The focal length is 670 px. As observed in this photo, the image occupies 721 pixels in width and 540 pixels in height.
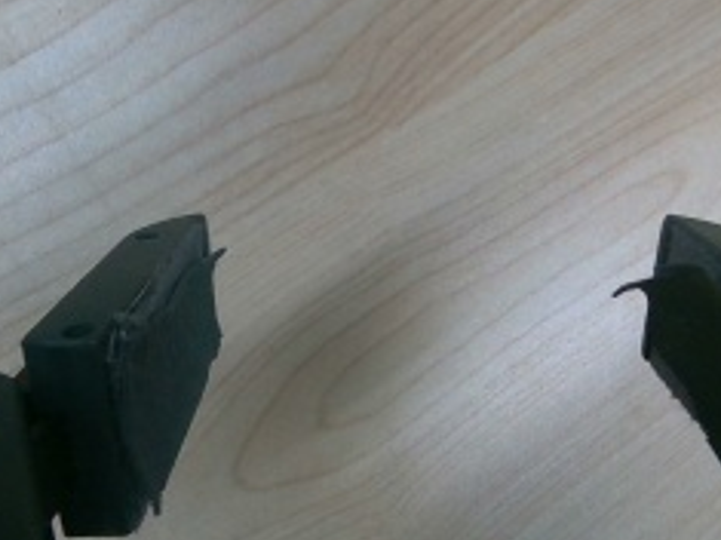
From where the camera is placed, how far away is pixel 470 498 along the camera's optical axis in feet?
0.483

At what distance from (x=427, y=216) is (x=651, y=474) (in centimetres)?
8.0

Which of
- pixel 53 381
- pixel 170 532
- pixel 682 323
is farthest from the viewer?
pixel 170 532

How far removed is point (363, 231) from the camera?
14.8cm

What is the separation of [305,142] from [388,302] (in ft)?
0.131

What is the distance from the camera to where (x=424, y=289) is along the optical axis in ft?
0.490

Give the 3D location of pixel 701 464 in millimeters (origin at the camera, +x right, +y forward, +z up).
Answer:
(81, 154, -46)

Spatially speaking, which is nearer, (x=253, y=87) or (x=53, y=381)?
(x=53, y=381)

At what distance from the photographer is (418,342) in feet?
0.486

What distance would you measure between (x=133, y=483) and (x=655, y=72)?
5.81 inches

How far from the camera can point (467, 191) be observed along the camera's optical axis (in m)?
0.152

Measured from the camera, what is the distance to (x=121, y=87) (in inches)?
5.67

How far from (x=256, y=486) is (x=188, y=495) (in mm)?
14

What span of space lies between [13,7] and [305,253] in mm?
80

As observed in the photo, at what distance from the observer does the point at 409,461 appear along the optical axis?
0.480 feet

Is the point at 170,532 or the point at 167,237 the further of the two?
the point at 170,532

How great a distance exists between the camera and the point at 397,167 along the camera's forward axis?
150 millimetres

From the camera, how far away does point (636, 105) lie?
15.9cm

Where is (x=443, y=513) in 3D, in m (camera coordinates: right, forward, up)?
(0.018, 0.146, -0.054)

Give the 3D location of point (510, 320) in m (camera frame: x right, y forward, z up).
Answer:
(0.034, 0.151, -0.012)

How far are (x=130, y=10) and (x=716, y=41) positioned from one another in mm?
140

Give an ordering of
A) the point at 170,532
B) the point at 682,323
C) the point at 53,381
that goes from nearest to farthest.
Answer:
the point at 53,381, the point at 682,323, the point at 170,532

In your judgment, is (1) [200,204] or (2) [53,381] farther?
(1) [200,204]
